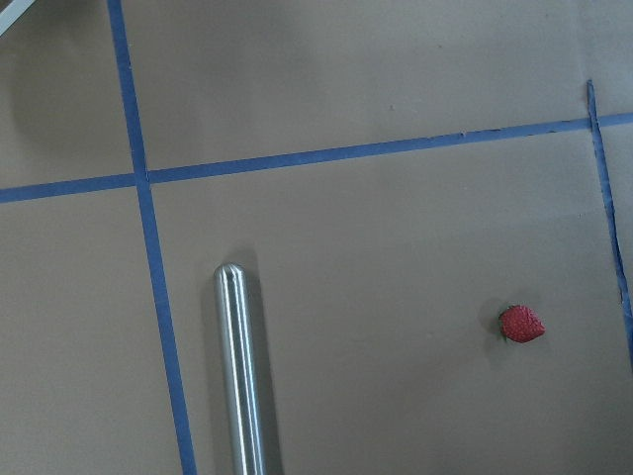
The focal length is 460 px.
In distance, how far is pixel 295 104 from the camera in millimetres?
368

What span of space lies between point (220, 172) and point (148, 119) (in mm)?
65

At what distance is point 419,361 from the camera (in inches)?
14.98

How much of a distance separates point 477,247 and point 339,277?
0.407 ft

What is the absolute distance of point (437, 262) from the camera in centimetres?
38.7

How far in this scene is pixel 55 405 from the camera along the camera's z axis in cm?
32.5

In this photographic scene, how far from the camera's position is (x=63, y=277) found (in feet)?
1.08

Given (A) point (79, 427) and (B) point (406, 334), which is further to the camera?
(B) point (406, 334)

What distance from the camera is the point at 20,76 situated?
0.33 metres

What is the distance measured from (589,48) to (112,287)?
1.523 feet

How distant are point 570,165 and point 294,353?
0.30 m

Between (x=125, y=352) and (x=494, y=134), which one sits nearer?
(x=125, y=352)

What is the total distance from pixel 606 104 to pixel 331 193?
27.8 centimetres

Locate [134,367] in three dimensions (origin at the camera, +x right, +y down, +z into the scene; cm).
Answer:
(-13.4, 9.3, 33.6)

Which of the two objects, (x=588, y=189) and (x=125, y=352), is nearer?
(x=125, y=352)

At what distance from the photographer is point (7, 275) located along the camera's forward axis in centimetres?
32.2

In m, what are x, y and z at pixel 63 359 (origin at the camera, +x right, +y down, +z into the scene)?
(-0.180, 0.085, 0.327)

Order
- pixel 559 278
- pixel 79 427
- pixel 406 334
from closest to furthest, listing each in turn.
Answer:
1. pixel 79 427
2. pixel 406 334
3. pixel 559 278

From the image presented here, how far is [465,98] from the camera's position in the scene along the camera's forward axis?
0.40 m

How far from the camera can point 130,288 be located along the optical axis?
0.34 metres

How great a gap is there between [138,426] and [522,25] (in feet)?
1.51

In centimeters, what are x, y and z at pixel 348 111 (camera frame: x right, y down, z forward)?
(2.6, -10.5, 37.6)

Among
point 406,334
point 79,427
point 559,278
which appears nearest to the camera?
point 79,427
